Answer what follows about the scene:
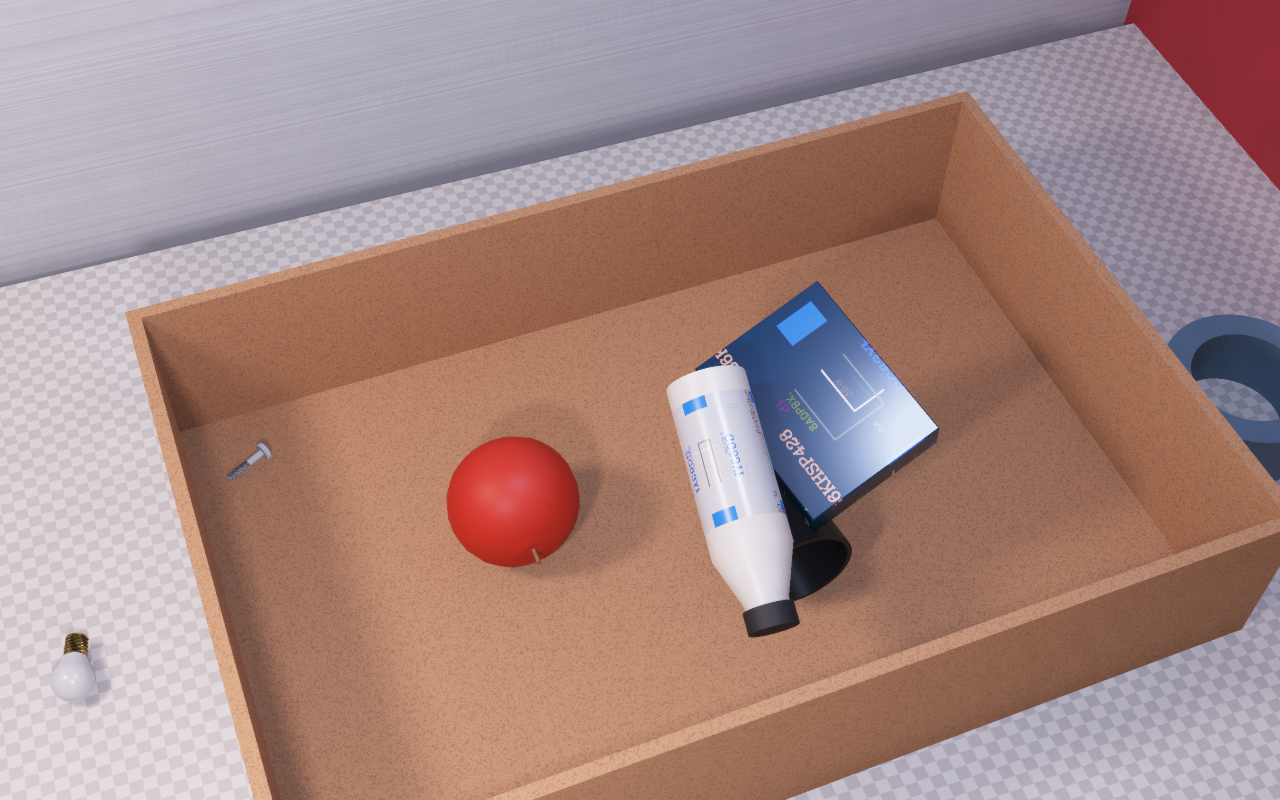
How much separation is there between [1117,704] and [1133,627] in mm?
65

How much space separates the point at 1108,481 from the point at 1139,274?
0.204 meters

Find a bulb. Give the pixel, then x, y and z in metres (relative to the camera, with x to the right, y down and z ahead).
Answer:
(73,670), at (-0.337, 0.161, 0.951)

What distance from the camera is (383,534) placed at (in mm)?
1041

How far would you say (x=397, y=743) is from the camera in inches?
37.36

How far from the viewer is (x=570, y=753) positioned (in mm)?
947

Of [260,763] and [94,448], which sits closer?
[260,763]

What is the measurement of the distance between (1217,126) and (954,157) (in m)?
0.279

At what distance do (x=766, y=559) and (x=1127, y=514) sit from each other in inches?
12.04

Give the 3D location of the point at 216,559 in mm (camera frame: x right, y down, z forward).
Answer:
(-272, 102, 1027)

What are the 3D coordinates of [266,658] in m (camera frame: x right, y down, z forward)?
(-0.229, 0.159, 0.983)

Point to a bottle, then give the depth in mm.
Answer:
[736, 493], 899 mm

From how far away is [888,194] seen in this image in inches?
46.81

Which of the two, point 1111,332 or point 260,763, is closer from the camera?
point 260,763

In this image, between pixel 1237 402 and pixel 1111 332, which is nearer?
pixel 1111 332

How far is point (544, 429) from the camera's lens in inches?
43.22

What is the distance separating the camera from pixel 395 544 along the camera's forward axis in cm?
103.7

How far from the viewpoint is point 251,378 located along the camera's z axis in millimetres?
1078

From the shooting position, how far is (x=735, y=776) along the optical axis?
0.880 meters
